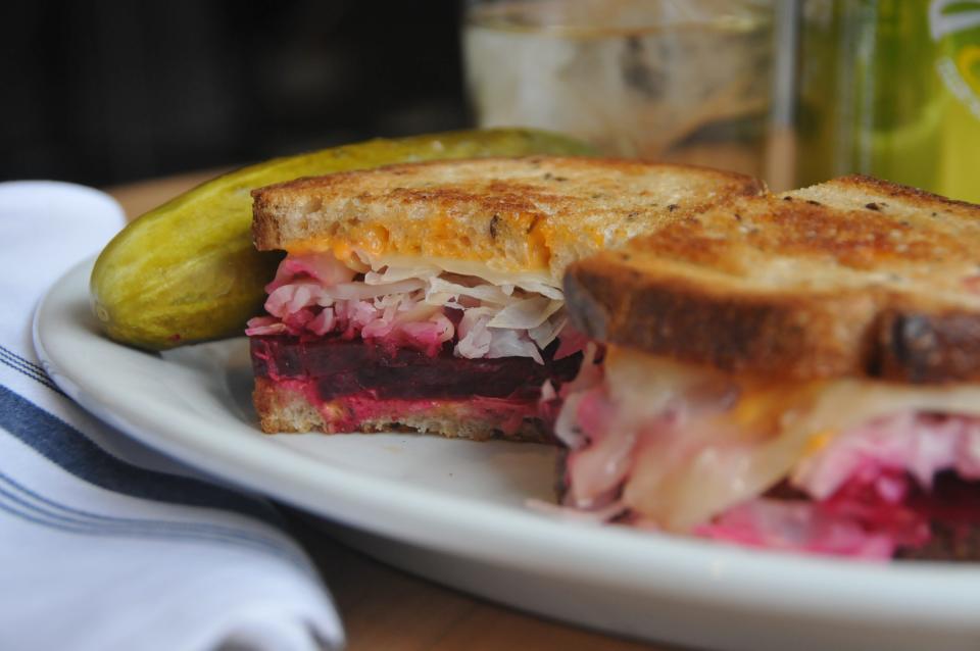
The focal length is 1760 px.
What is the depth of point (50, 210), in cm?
49.9
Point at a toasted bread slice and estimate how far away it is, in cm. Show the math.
Pixel: (489, 209)
Edges: (256, 221), (763, 189)
Size in pixels = √((763 - 256)² + (221 - 189)²) = 508 px
Real size ≈ 11.3 cm
Distance from the camera = focal length × real size / size in pixels = 1760 × 11.3 / 508 = 39.1 cm
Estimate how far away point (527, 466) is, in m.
0.371
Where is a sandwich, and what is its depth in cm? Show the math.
Pixel: (442, 288)
Edges: (254, 361), (748, 178)
Size in pixels = √((748 - 254)² + (361 - 178)²) = 527 px
Real size ≈ 11.8 cm
Distance from the camera = focal length × real size / size in pixels = 1760 × 11.8 / 527 = 39.4 cm
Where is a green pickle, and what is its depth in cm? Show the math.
Pixel: (216, 247)
Edges: (94, 308), (576, 141)
Size in pixels = √((576 - 94)² + (308 - 141)²) = 510 px
Real size ≈ 11.9 cm
Distance from the camera = focal length × real size / size in pixels = 1760 × 11.9 / 510 = 41.1 cm
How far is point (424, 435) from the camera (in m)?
0.393
